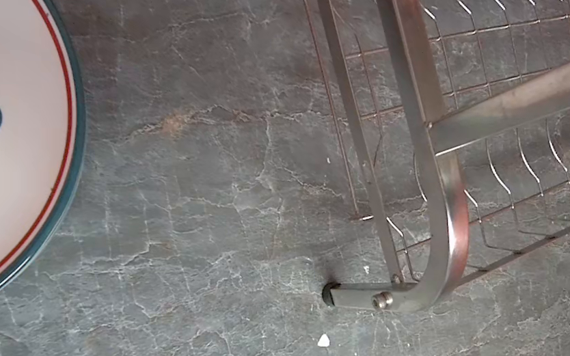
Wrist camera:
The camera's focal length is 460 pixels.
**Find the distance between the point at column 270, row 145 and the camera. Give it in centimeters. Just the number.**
32.5

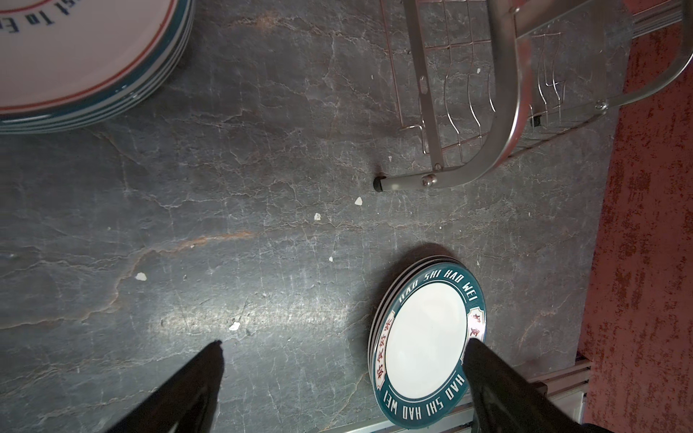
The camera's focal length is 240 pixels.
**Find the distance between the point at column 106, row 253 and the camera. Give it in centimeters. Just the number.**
17.1

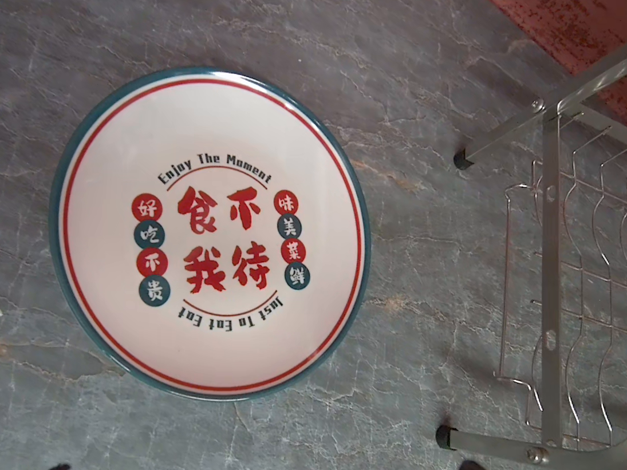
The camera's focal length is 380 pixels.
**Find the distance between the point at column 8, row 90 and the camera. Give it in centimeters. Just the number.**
23.2

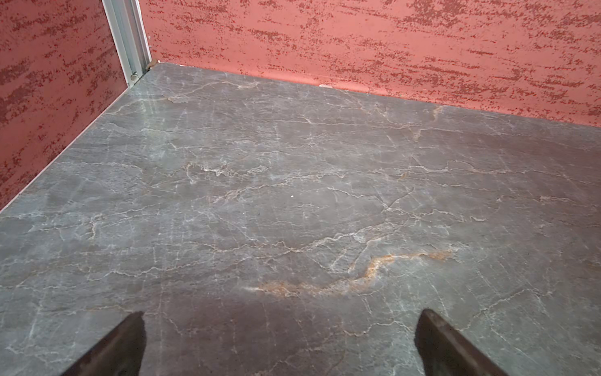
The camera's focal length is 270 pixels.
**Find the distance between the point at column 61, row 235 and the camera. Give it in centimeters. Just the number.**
20.4

